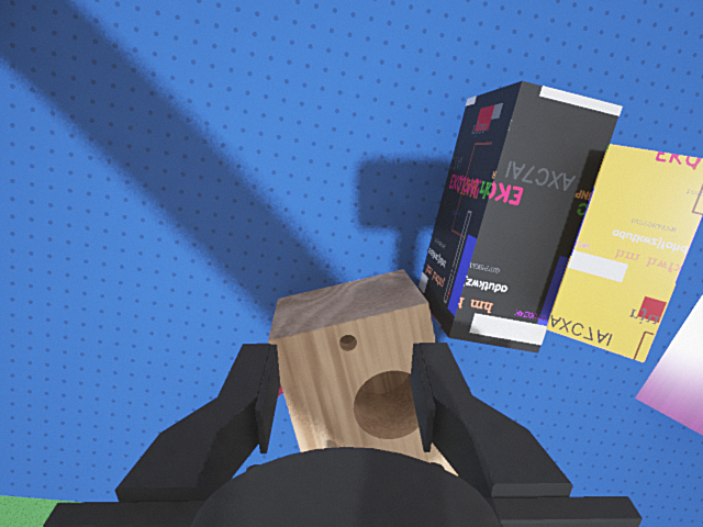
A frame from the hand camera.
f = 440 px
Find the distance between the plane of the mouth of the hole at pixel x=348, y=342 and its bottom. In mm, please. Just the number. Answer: 9
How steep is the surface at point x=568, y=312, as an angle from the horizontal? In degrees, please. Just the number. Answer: 35
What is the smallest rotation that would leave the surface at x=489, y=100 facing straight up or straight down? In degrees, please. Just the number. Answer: 90
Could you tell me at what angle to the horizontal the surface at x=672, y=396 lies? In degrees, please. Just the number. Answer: 33
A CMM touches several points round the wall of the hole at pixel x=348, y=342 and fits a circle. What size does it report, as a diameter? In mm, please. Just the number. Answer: 9
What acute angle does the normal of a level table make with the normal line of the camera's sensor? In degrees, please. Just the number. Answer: 15
